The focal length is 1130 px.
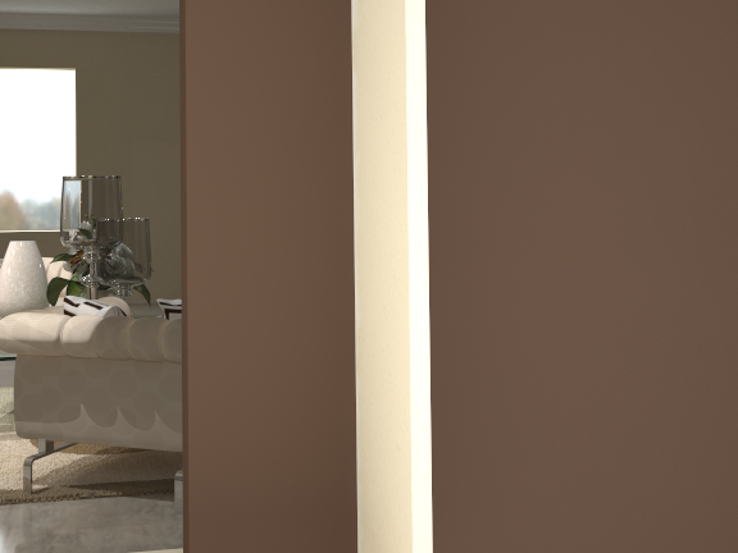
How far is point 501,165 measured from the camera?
3.17ft

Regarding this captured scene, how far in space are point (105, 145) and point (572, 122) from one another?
8.59 meters

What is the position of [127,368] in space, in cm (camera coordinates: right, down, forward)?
(-73, 28, 344)

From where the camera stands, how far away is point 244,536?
92 centimetres

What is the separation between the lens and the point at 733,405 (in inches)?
41.2

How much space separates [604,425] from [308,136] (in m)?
0.36

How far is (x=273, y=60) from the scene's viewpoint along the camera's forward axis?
902 mm

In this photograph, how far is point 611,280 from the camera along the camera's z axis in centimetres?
100

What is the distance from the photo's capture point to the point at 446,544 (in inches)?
38.4

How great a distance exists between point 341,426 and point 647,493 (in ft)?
0.93

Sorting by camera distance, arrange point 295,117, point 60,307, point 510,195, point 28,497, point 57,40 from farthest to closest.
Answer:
point 57,40, point 60,307, point 28,497, point 510,195, point 295,117

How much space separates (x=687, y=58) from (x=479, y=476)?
0.41 meters

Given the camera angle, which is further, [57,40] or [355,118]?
[57,40]

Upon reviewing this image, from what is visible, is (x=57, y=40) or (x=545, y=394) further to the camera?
(x=57, y=40)

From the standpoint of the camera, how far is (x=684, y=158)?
1.02 meters

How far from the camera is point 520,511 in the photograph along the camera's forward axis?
3.26ft

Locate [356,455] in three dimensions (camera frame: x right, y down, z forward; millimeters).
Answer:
(-11, 144, 947)

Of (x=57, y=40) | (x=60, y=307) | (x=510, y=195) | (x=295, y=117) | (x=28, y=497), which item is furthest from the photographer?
(x=57, y=40)

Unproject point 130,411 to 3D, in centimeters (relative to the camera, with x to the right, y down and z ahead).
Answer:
(-72, 41, 345)

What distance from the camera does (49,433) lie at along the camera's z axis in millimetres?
3546

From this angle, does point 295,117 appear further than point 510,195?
No

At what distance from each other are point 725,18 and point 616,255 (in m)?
0.24

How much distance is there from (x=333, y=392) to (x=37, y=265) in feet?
15.2
